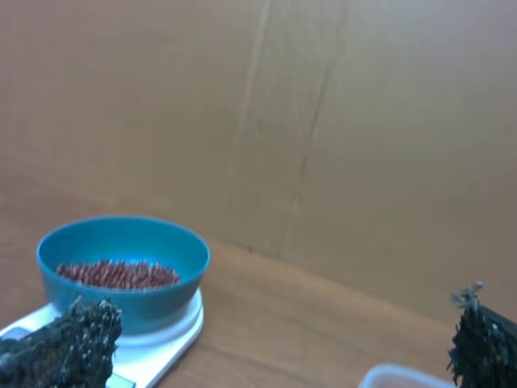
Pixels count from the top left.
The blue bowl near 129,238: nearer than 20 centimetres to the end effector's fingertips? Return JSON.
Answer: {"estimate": false}
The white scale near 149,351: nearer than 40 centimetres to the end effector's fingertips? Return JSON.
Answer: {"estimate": true}
